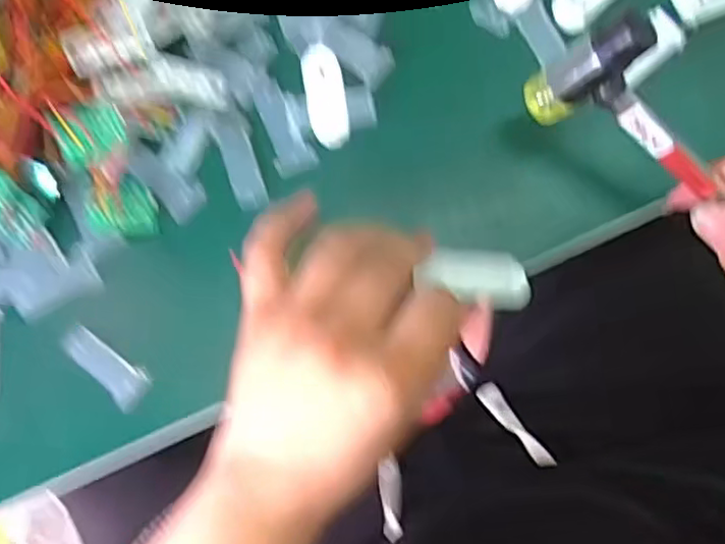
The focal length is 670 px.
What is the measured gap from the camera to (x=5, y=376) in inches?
13.97

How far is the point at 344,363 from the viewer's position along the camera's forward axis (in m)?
0.280

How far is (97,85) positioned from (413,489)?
1.096 ft

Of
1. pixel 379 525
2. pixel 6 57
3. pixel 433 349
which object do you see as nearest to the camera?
pixel 433 349

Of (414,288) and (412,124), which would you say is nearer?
(414,288)

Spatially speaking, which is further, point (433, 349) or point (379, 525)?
point (379, 525)

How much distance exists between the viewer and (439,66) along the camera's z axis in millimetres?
376

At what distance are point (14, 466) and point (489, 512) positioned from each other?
278 mm

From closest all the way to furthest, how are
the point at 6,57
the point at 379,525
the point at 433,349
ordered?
1. the point at 433,349
2. the point at 6,57
3. the point at 379,525

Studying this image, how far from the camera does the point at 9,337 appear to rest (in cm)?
35.7

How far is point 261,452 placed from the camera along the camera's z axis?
0.304 metres

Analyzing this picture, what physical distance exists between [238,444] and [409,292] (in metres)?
0.107

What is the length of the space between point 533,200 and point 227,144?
17.1 cm

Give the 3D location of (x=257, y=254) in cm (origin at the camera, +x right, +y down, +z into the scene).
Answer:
(-5.0, -0.8, 31.2)

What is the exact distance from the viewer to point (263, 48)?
1.221 feet

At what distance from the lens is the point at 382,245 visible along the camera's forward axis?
31.3 cm

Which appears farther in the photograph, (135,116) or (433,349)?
(135,116)

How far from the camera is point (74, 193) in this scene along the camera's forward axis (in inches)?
13.99

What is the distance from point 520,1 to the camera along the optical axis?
14.62 inches

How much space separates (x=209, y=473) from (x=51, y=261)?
5.84 inches

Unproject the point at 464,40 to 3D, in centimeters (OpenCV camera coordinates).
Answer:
(5.7, -12.9, 37.7)

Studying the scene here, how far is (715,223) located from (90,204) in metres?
0.316

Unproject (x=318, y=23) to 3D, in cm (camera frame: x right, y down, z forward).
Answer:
(-2.5, -13.9, 37.4)
